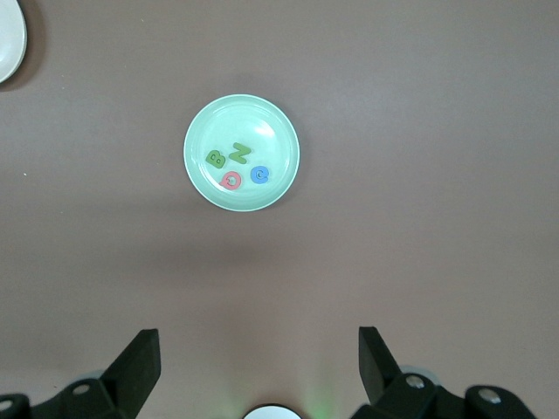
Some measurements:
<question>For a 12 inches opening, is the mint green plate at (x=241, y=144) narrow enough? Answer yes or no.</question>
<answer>Yes</answer>
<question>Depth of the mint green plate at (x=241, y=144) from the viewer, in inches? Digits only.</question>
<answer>23.4</answer>
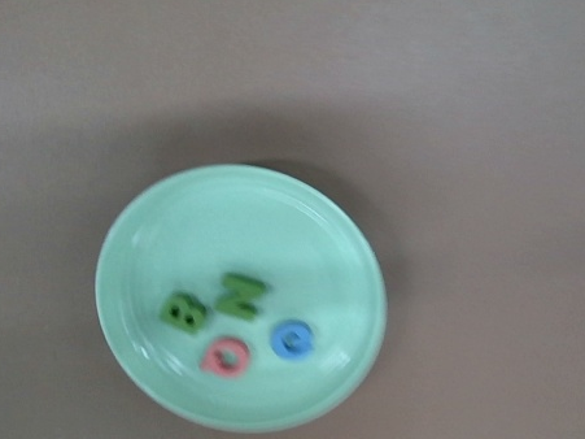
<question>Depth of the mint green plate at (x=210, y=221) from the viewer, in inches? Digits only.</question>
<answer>13.7</answer>
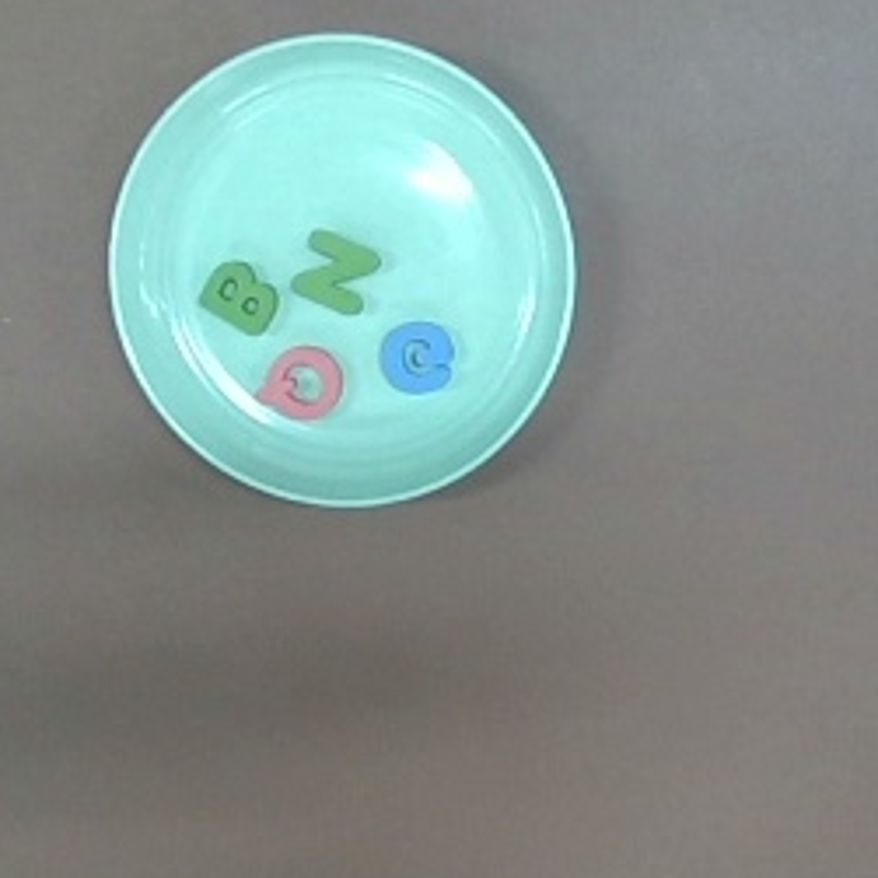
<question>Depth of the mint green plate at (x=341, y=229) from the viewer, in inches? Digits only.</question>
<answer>23.3</answer>
